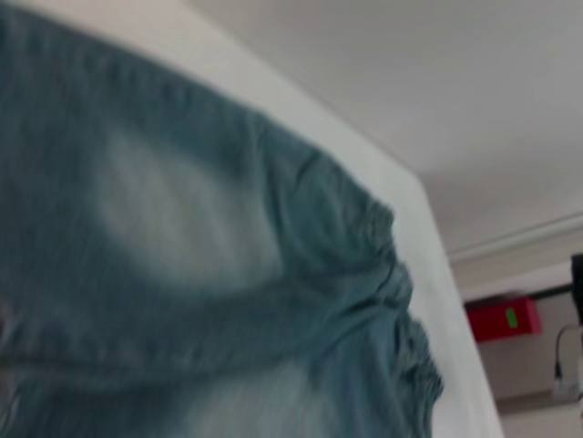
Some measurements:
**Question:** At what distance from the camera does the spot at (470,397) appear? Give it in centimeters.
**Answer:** The camera is 73.8 centimeters from the spot at (470,397).

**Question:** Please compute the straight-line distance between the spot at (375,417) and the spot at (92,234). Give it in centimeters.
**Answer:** Roughly 29.4 centimeters in a straight line.

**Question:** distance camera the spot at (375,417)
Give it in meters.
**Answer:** It's 0.460 meters away.

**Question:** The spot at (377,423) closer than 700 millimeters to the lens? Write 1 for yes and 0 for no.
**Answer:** 1

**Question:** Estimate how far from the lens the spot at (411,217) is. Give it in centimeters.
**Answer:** Somewhere near 79.6 centimeters.

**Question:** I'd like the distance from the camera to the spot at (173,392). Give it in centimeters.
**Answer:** Roughly 28.2 centimeters.

